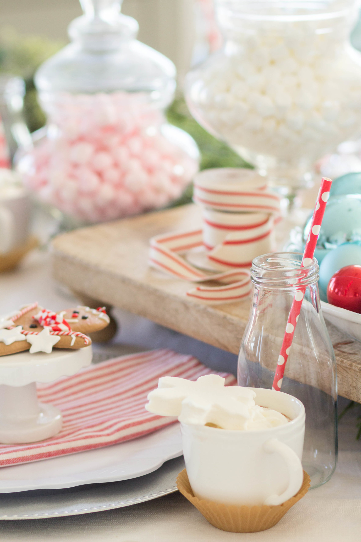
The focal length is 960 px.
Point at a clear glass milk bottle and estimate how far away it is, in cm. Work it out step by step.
Position in the image: (301, 356)
Edges: (269, 254), (325, 480)
Apparent size = sqrt((325 - 269)**2 + (480 - 254)**2) = 233 px
Actual size ~ 14.1 cm
Depth = focal length * actual size / apparent size = 960 * 14.1 / 233 = 58.1 cm
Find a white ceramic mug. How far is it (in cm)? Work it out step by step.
Position in the image: (248, 457)
Edges: (189, 480), (304, 433)
Apparent size = sqrt((304 - 189)**2 + (480 - 433)**2) = 124 px
Actual size ~ 6.7 cm
Depth = focal length * actual size / apparent size = 960 * 6.7 / 124 = 51.9 cm
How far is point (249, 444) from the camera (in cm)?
51.8
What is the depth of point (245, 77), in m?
0.797
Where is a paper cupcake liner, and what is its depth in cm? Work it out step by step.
Position in the image: (239, 513)
Edges: (181, 492), (286, 512)
Apparent size = sqrt((286 - 181)**2 + (512 - 492)**2) = 107 px
Actual size ~ 6.0 cm
Depth = focal length * actual size / apparent size = 960 * 6.0 / 107 = 53.8 cm
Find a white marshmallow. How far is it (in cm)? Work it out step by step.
Position in the image: (211, 404)
Edges: (150, 393), (287, 420)
Apparent size = sqrt((287 - 150)**2 + (420 - 393)**2) = 140 px
Actual size ~ 7.7 cm
Depth = focal length * actual size / apparent size = 960 * 7.7 / 140 = 52.8 cm
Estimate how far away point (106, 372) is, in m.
0.755
